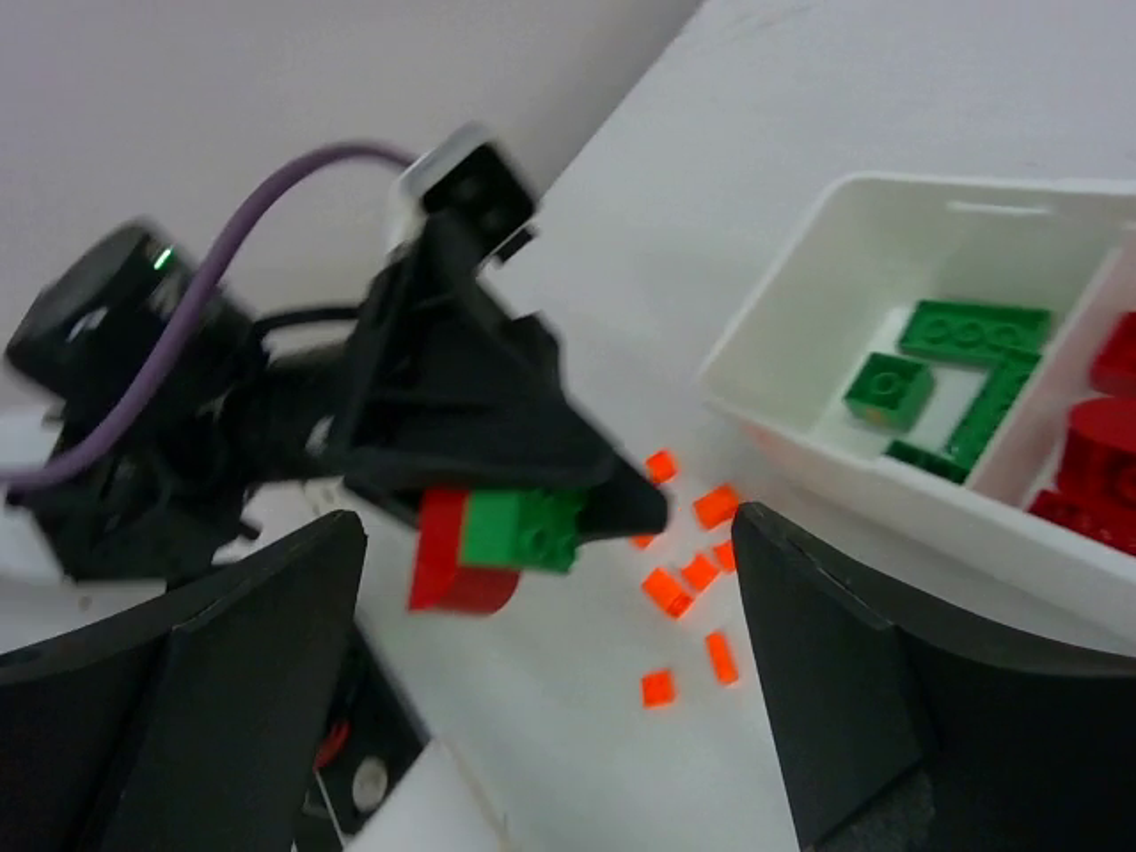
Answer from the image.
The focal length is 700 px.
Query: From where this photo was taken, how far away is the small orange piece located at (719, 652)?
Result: 349 millimeters
